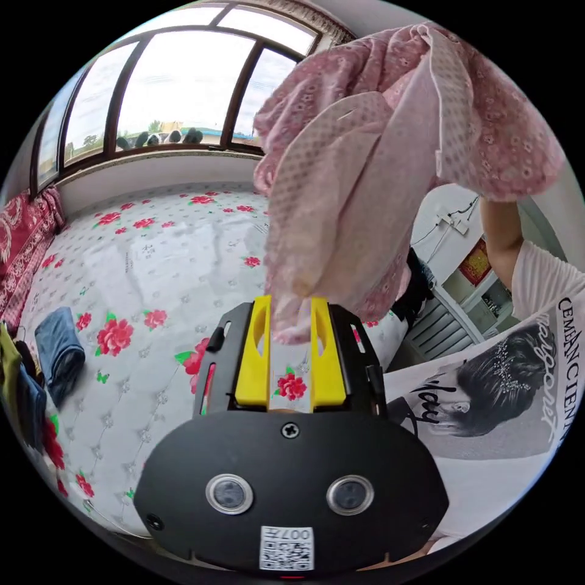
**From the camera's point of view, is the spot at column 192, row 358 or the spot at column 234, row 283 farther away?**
the spot at column 234, row 283

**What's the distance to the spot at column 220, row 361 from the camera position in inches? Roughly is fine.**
3 in

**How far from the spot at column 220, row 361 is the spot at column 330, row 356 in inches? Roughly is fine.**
2 in

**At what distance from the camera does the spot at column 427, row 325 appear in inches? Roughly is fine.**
52 in

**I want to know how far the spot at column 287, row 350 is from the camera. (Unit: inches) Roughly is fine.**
18 in

